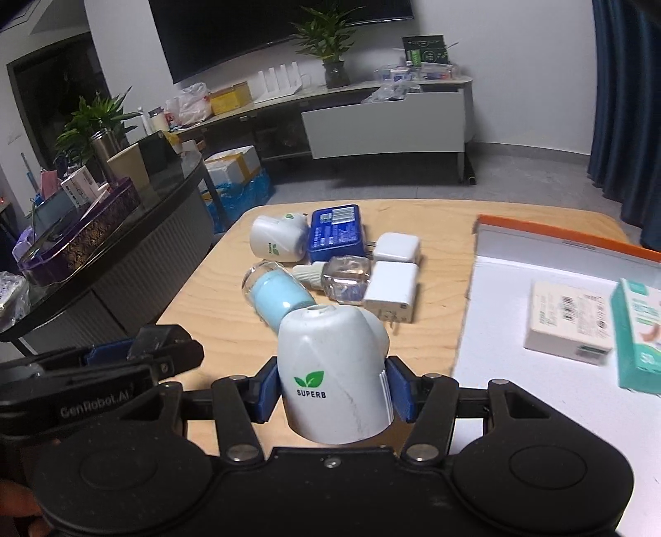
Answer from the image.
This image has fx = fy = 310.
Between the spot at pixel (70, 263) and the spot at pixel (379, 143), the one that lies farther from the camera is the spot at pixel (379, 143).
In the depth comparison of the spot at pixel (492, 180) and the spot at pixel (341, 461), the closer one is the spot at pixel (341, 461).
Relative to the camera, the spot at pixel (219, 356) sits at a depth of 0.270 meters.
